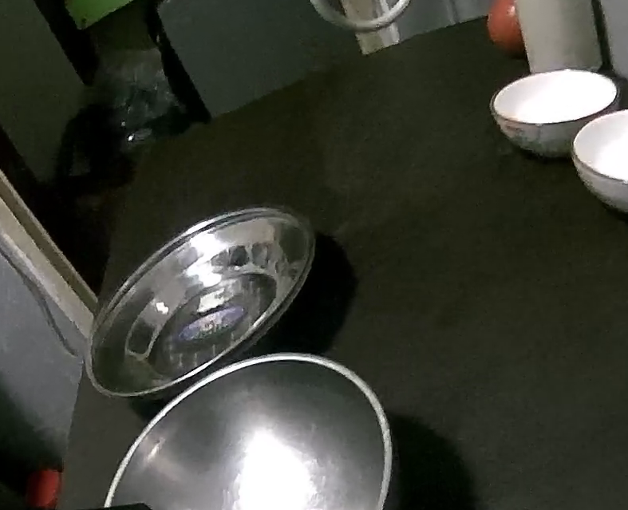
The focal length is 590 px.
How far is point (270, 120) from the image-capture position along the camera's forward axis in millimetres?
634

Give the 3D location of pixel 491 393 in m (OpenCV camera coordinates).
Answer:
(0.078, 0.060, 0.245)

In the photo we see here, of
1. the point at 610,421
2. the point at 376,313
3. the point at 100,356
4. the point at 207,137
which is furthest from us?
the point at 207,137

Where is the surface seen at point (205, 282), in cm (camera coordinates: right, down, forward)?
(-7.4, 1.7, 39.9)

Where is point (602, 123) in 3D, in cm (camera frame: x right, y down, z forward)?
(16.6, -8.5, 31.7)

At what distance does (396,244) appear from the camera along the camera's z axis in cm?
36.0

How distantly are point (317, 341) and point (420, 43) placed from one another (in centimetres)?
46.9

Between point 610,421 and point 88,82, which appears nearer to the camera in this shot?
point 610,421

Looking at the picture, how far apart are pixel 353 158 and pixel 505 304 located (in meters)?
0.229

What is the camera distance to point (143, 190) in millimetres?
646

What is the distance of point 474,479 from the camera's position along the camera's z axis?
0.705 feet

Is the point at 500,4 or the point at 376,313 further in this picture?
the point at 500,4

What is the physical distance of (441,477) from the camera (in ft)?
0.728

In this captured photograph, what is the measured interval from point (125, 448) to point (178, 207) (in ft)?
0.918

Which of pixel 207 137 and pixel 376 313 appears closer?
pixel 376 313

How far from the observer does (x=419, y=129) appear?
474 millimetres

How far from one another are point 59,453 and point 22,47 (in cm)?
137.6

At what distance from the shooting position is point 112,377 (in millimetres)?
339

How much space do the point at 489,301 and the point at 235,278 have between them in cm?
17.1

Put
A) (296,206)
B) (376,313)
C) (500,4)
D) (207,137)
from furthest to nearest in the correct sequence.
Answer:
(207,137), (500,4), (296,206), (376,313)

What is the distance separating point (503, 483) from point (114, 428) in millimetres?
240

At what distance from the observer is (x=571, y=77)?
1.245ft

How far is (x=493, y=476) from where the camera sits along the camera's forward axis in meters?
0.212
